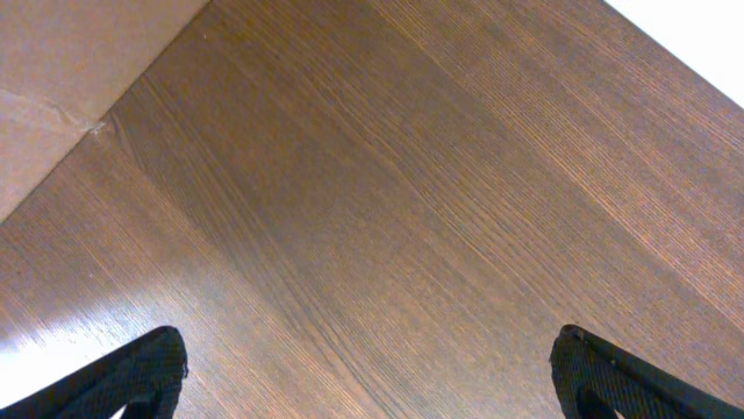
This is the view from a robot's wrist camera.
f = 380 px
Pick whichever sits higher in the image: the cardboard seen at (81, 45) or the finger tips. the cardboard seen at (81, 45)
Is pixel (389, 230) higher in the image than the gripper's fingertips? yes
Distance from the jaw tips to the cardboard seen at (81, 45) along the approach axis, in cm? 29.1
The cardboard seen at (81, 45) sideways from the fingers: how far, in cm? 25.9 left
